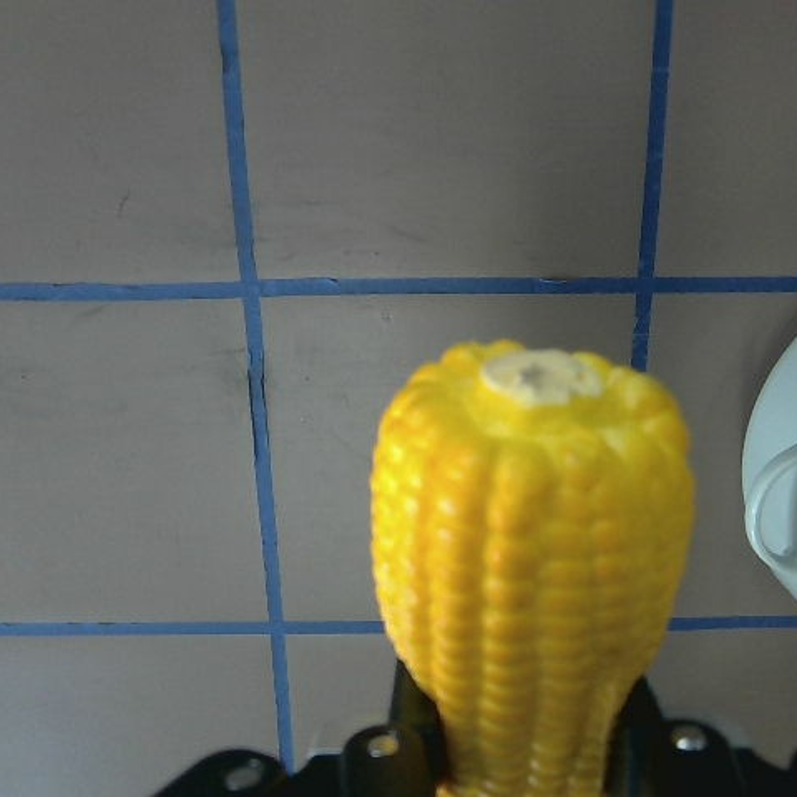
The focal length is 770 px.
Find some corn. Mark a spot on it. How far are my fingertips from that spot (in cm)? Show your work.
Where the fingertips would meet: pixel (510, 676), depth ~ 16.0 cm
Corn: pixel (533, 485), depth ~ 10.5 cm
Forward = object depth - fingertip depth = 10.5 - 16.0 = -5.5 cm
Right of the fingertips ~ -0.1 cm
Down from the fingertips ~ -4.6 cm
Total distance = sqrt(forward**2 + right**2 + down**2) = sqrt((-5.5)**2 + (-0.1)**2 + (-4.6)**2) = 7.2 cm
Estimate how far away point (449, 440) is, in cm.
10.9
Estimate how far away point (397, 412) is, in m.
0.119
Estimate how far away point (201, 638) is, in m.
0.539
